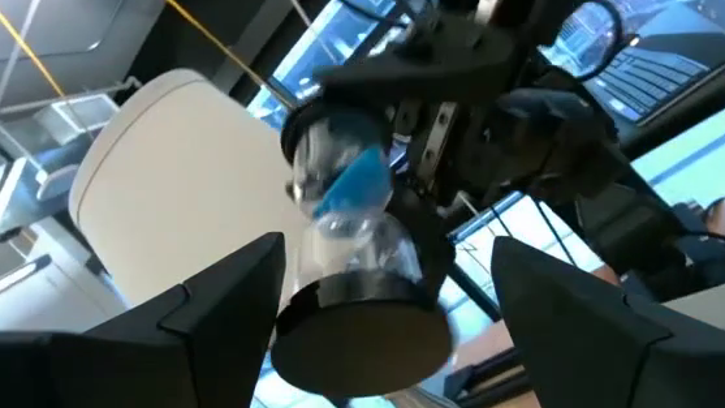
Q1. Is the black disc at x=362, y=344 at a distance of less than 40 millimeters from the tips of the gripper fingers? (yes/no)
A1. Yes.

